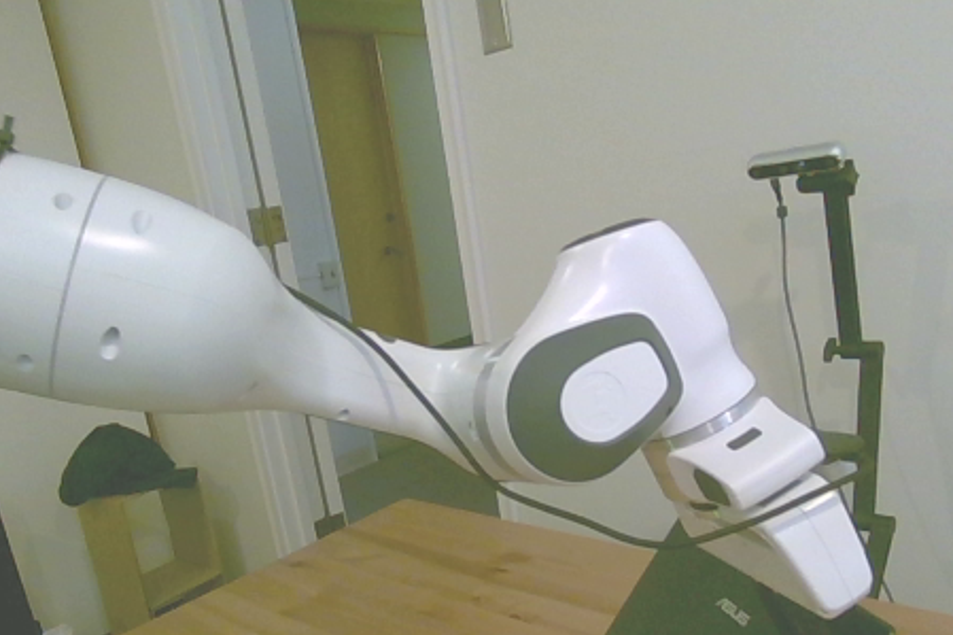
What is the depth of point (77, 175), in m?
0.377
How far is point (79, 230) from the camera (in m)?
0.359
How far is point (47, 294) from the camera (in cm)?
35.3
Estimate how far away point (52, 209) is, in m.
0.357
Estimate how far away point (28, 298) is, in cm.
35.1
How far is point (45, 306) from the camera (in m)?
0.354
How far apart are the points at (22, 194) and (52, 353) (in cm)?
6.8
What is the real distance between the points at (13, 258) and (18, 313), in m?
0.023
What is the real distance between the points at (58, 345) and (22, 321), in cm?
2.4
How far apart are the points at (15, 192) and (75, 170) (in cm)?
3.3
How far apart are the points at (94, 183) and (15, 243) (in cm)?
4.7
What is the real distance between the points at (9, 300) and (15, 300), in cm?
0.2
